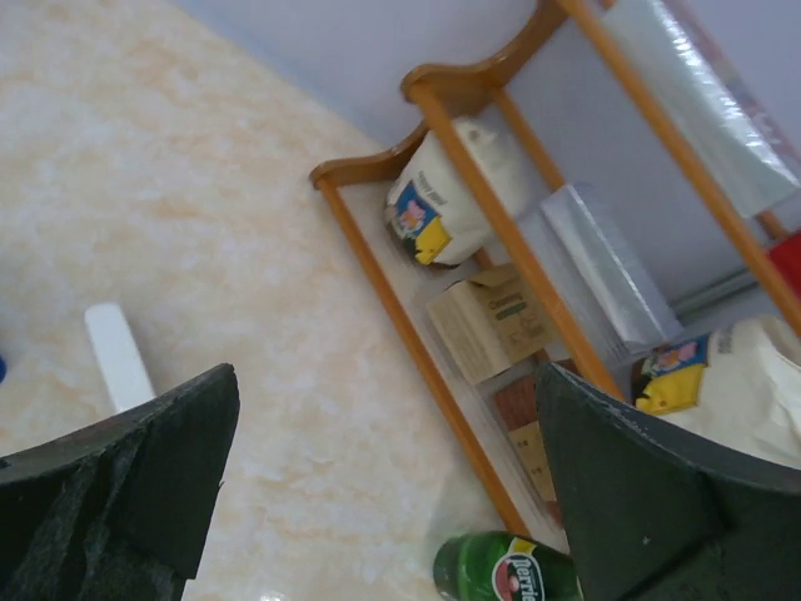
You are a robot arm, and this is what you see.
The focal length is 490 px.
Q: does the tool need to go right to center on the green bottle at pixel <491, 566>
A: Yes.
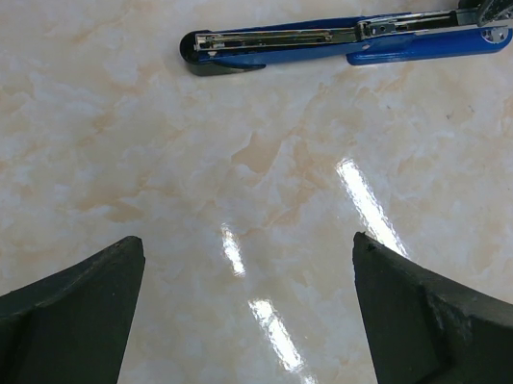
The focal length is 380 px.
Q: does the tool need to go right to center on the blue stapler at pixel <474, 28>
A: Yes.
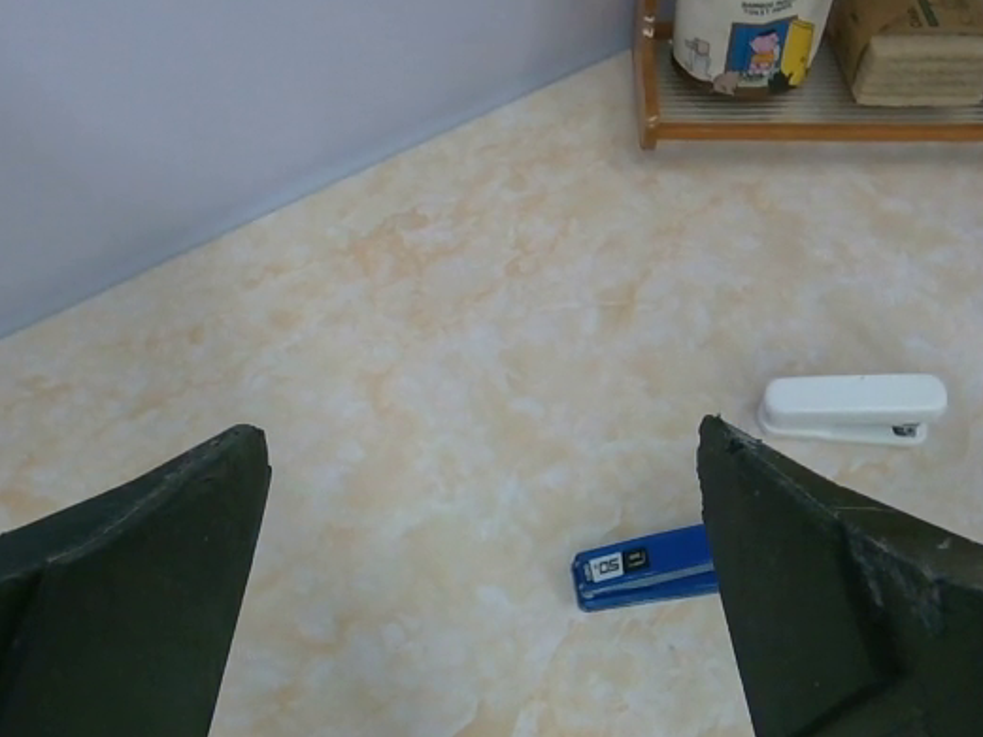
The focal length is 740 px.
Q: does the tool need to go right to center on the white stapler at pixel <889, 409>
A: Yes.
